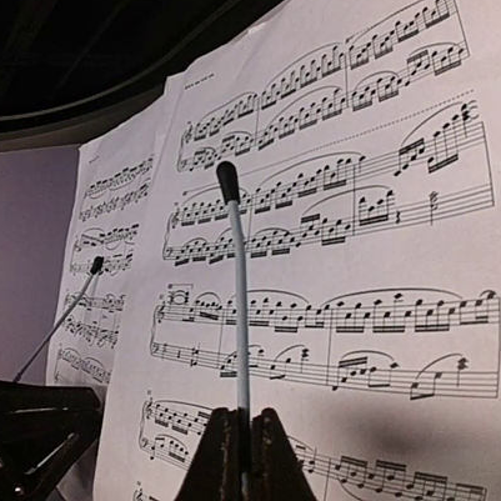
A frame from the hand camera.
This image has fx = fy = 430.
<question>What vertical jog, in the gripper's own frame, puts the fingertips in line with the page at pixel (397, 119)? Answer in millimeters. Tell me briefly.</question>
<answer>The gripper should go 60 mm up.</answer>
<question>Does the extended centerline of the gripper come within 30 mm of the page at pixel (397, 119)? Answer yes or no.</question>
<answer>no</answer>
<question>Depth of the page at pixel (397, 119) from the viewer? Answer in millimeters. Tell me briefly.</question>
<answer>The page at pixel (397, 119) sits 122 mm from the camera.</answer>
